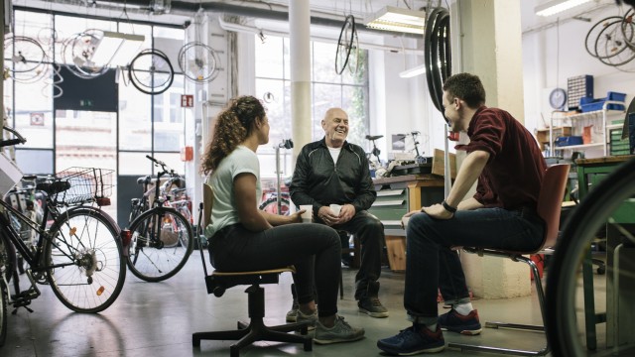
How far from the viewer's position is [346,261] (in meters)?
5.58

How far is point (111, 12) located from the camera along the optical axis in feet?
34.3

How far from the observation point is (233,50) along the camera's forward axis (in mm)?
10492

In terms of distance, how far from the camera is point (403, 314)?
315 cm

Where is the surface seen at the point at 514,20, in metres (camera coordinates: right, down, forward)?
(1.36, -1.09, 3.74)

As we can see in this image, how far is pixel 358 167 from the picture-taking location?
3.55 m

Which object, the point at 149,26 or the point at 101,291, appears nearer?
the point at 101,291

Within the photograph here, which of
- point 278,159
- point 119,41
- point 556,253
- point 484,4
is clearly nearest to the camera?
point 556,253

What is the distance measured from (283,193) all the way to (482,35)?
447cm

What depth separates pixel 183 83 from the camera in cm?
1134

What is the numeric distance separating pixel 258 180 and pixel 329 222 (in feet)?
3.44

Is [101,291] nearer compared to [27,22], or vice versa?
[101,291]

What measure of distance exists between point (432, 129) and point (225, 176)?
10.8m

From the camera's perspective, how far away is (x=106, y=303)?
3.30 meters

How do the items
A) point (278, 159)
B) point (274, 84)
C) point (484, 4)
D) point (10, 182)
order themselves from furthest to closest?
1. point (274, 84)
2. point (278, 159)
3. point (484, 4)
4. point (10, 182)

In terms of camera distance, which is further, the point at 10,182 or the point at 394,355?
the point at 10,182

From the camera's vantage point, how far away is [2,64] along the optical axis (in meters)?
3.59

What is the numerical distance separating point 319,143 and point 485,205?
57.1 inches

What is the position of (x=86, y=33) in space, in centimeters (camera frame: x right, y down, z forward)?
(-366, -231, 862)

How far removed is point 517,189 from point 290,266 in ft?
3.22

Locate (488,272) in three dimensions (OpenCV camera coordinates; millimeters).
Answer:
(1133, 620, 3594)

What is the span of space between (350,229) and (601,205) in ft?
7.68

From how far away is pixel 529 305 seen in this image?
3293 mm
